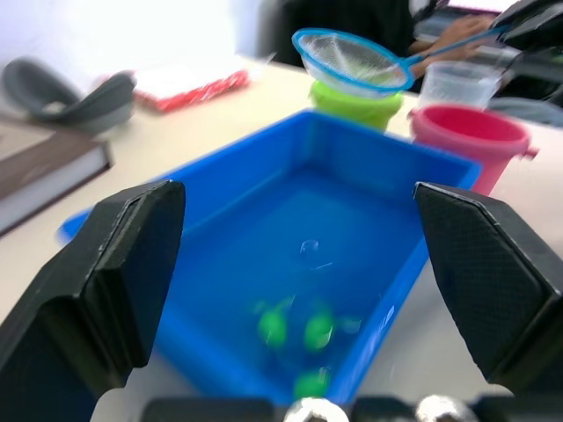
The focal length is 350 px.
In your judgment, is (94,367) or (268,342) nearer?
(94,367)

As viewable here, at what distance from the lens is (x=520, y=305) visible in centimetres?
5.9

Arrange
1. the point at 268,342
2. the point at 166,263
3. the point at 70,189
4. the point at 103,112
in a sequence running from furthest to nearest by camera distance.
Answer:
1. the point at 103,112
2. the point at 70,189
3. the point at 268,342
4. the point at 166,263

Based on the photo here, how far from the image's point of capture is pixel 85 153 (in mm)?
374

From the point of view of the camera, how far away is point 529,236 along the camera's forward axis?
63 mm

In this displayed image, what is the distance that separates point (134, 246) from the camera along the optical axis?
62 mm

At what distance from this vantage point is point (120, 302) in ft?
0.20

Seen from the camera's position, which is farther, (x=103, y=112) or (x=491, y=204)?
(x=103, y=112)

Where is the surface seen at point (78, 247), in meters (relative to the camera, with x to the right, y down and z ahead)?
(-0.036, 0.007, 0.060)

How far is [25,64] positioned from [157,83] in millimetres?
195

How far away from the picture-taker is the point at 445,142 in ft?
1.04

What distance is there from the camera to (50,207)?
1.092ft

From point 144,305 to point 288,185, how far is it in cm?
31.8

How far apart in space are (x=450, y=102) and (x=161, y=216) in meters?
0.44

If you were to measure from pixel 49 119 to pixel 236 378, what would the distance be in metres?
0.46

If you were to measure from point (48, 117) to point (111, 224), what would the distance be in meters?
0.48

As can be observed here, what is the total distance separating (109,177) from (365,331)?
1.114ft

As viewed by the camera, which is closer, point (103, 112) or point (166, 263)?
point (166, 263)

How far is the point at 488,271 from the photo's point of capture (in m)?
0.07

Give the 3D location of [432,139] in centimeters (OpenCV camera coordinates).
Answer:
(14.4, -6.7, 32.5)

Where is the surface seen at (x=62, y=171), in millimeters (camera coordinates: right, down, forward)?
(-226, -40, 352)

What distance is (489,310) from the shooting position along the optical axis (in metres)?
0.07

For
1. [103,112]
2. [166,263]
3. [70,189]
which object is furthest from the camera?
[103,112]
